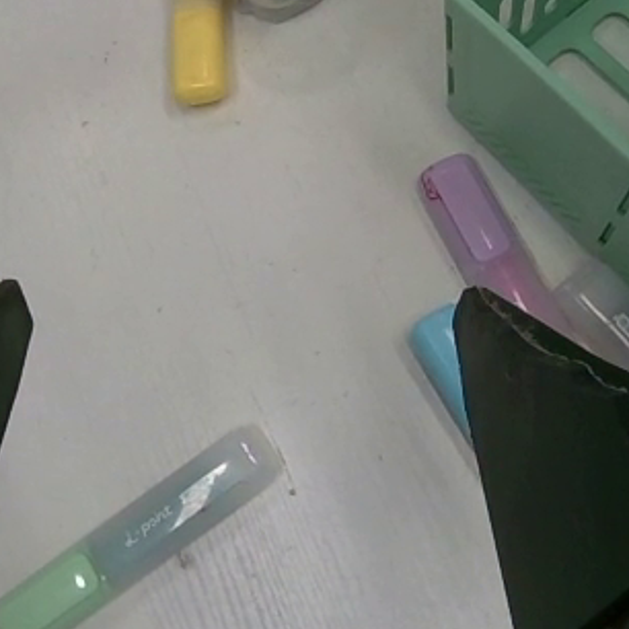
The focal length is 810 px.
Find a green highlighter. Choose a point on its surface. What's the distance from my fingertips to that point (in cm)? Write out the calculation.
Where the fingertips would meet: pixel (239, 307), depth ~ 14.9 cm
Green highlighter: pixel (140, 537), depth ~ 29.3 cm
Ahead = object depth - fingertip depth = 29.3 - 14.9 = 14.4 cm
Right of the fingertips ~ -4.2 cm
Down from the fingertips ~ 10.0 cm
Distance = sqrt(ahead**2 + right**2 + down**2) = sqrt(14.4**2 + (-4.2)**2 + 10.0**2) = 18.0 cm
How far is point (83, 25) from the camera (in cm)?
38.2
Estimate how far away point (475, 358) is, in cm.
14.0
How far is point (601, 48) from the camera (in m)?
0.32
